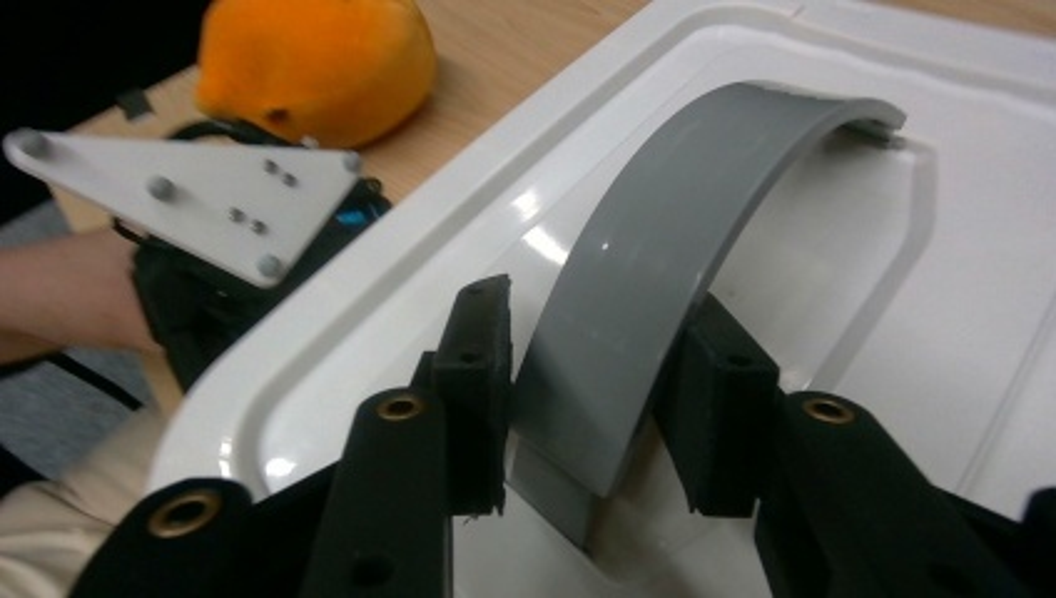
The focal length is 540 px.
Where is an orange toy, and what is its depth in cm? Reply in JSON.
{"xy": [317, 68], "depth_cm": 31.0}
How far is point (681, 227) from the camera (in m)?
0.085
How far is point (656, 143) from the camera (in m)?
0.095
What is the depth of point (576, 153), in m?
0.202
